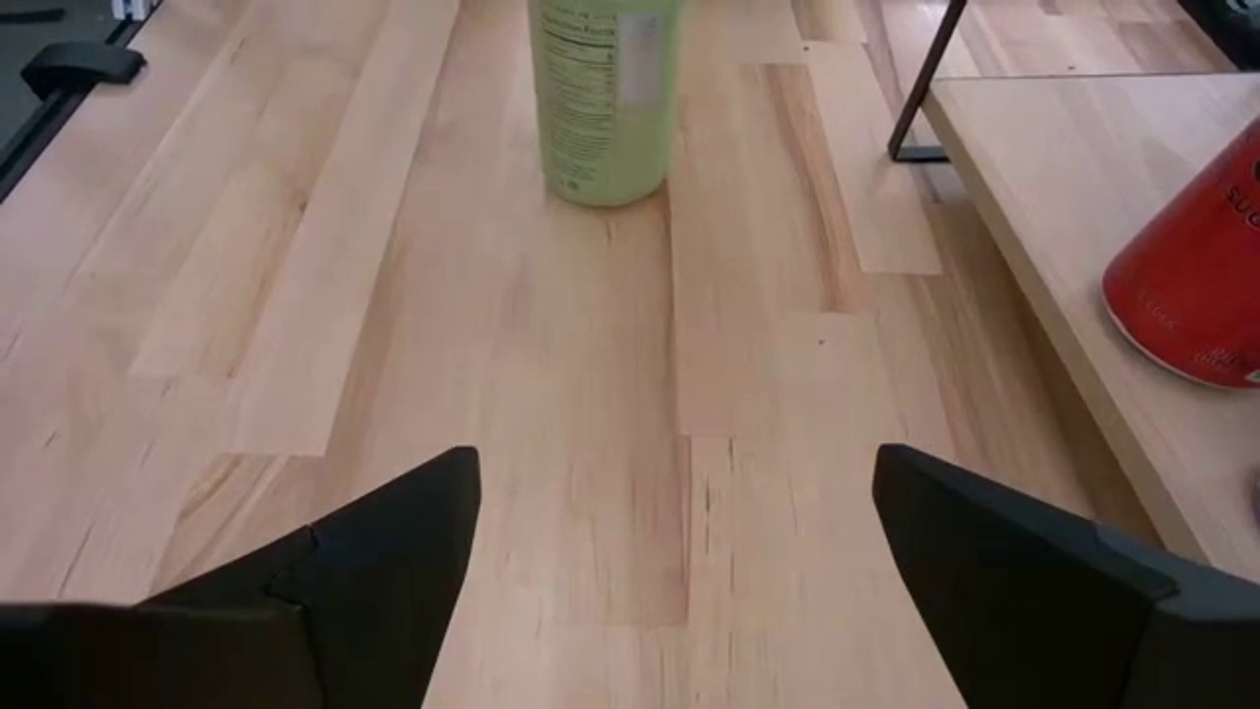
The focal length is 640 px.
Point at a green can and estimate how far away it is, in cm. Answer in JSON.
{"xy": [607, 97], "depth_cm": 27.8}
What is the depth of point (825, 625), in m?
0.218
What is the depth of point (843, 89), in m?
0.392
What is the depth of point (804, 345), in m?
0.284
